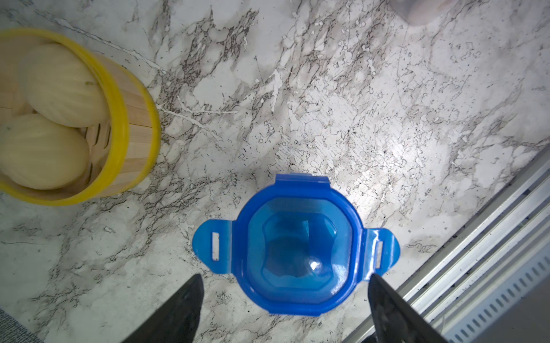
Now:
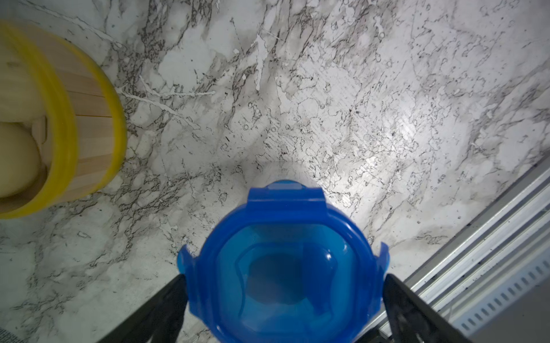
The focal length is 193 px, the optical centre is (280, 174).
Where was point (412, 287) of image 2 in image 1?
[405, 296]
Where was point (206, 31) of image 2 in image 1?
[234, 65]
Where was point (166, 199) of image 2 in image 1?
[187, 199]
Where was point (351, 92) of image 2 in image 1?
[349, 116]
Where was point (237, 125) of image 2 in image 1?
[254, 139]
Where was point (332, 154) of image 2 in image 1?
[333, 167]
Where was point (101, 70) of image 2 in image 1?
[147, 90]
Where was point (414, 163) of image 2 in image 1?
[403, 177]
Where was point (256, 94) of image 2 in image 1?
[271, 114]
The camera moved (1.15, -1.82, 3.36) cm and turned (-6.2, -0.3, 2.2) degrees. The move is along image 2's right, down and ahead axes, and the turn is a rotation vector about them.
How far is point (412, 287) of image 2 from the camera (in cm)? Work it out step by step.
Same point in image 1: (405, 296)
Lens distortion: small, but non-square pixels can throw off triangulation
Depth by eye ~ 26.3 cm
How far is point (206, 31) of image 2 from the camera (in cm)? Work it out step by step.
Same point in image 1: (234, 65)
Lens distortion: small, but non-square pixels can throw off triangulation
Depth by eye ~ 18.5 cm
